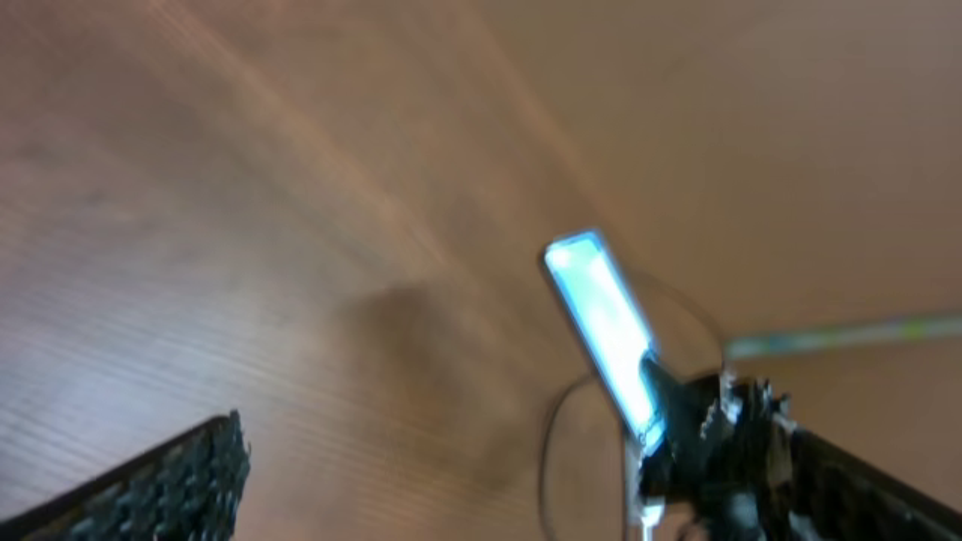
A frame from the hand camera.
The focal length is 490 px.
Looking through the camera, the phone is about 36 cm away.
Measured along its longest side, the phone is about 16 cm.
